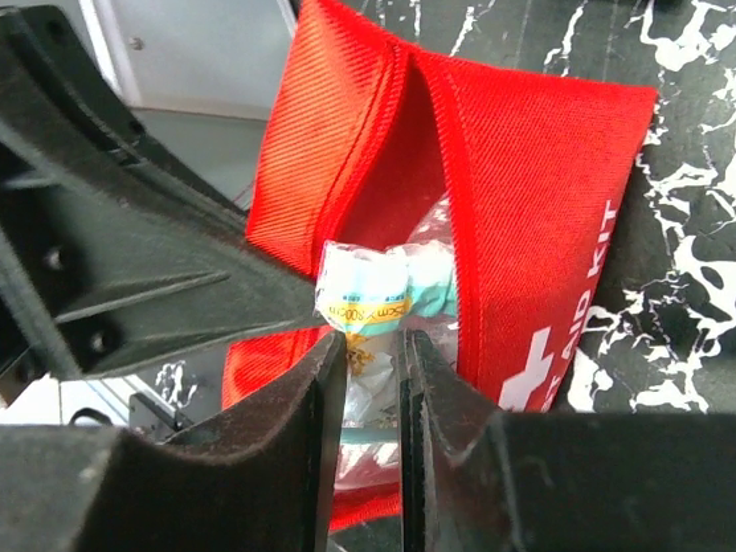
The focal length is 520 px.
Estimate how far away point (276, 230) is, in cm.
15.0
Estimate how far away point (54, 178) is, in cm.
12.9
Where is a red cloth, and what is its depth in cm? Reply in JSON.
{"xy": [385, 123], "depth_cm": 12.3}
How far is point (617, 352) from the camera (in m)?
0.21
